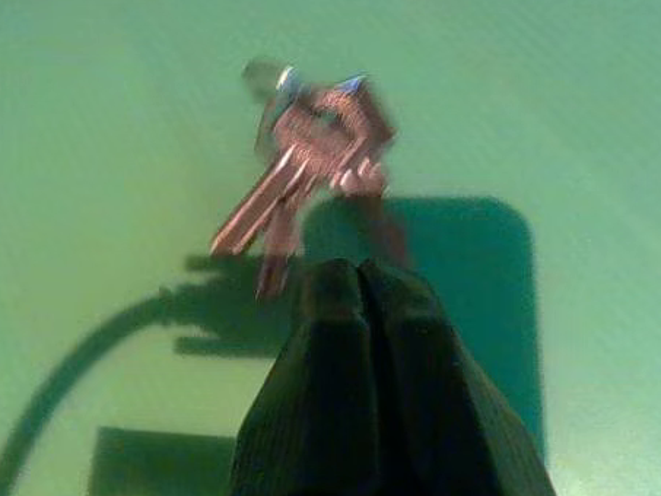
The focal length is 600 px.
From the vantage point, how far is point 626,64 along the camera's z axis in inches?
5.10

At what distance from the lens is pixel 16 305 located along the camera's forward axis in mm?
129

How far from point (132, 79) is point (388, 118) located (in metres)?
0.064

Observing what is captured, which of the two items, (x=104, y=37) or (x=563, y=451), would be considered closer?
(x=563, y=451)

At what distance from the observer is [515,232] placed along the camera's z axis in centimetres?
12.2

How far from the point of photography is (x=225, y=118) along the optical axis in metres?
0.135

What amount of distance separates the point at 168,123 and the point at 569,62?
91 millimetres

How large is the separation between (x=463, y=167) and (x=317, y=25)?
1.93 inches

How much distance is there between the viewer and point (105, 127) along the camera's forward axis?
140 mm

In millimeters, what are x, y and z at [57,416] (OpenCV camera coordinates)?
(-57, 35, 122)

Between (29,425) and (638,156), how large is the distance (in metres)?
0.137

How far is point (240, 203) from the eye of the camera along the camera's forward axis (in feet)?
0.427

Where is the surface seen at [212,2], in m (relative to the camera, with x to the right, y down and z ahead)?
(-0.030, -0.062, 0.148)

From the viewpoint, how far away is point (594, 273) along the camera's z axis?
4.61 inches

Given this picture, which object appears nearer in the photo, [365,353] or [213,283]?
[365,353]

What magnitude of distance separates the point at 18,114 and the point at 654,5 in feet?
0.499

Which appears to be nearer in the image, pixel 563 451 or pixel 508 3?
pixel 563 451

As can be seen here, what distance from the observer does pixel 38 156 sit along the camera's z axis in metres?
0.141

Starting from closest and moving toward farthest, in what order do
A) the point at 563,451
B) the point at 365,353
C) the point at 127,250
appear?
the point at 365,353 → the point at 563,451 → the point at 127,250

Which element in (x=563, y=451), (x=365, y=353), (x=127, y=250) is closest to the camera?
(x=365, y=353)

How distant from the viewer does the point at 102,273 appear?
0.129 metres

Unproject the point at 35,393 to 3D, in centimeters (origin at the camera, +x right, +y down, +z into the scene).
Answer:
(-6.2, 3.1, 12.3)

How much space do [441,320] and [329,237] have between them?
54 mm
